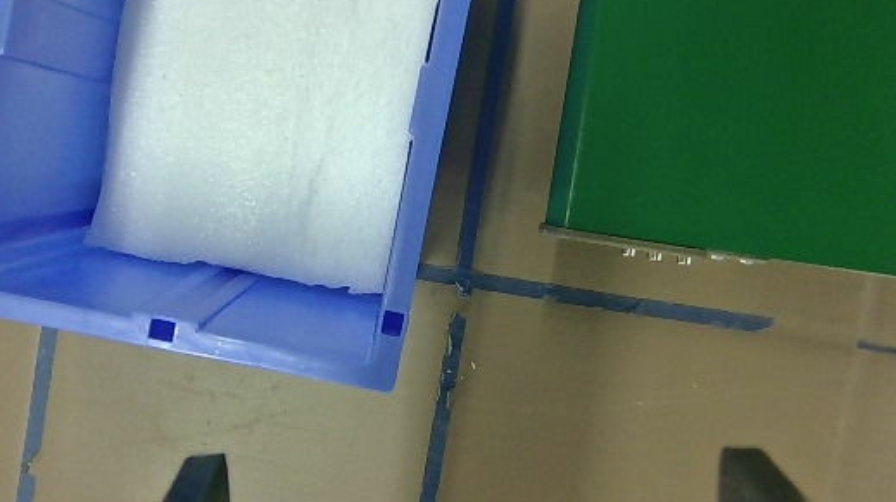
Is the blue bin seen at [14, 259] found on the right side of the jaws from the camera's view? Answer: no
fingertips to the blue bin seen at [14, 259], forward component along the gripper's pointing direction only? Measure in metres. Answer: 0.215 m
